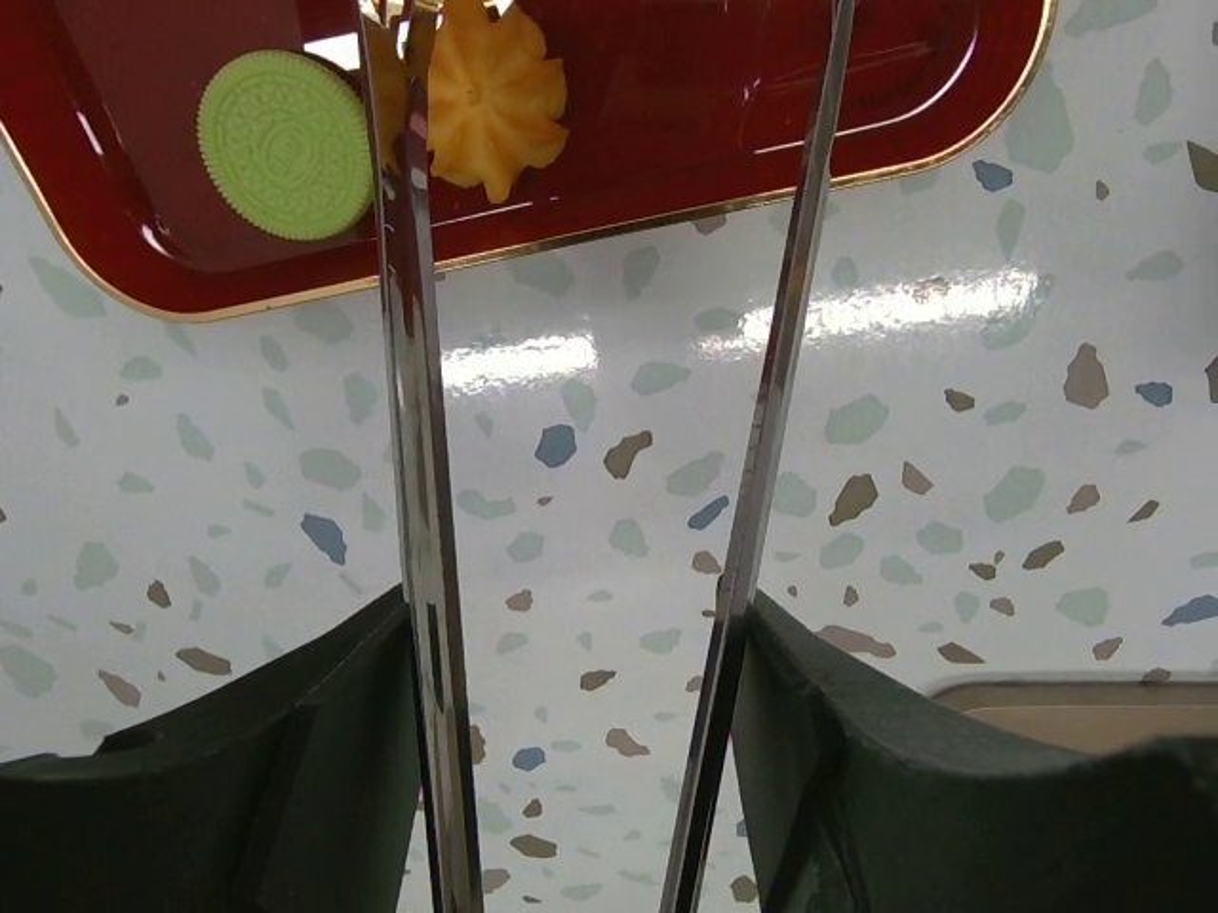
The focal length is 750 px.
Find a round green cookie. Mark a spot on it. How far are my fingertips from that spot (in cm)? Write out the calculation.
Where the fingertips would meet: pixel (579, 585), depth ≈ 14.8 cm
Round green cookie: pixel (280, 118), depth ≈ 17.9 cm
Ahead = object depth - fingertip depth = 17.9 - 14.8 = 3.1 cm
Right of the fingertips ≈ -7.5 cm
Down from the fingertips ≈ -10.8 cm
Straight-line distance = √(ahead² + right² + down²) = √(3.1² + (-7.5)² + (-10.8)²) = 13.5 cm
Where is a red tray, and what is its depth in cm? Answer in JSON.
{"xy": [687, 90], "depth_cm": 18.1}
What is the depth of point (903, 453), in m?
0.227
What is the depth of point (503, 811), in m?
0.319
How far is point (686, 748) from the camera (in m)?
0.294
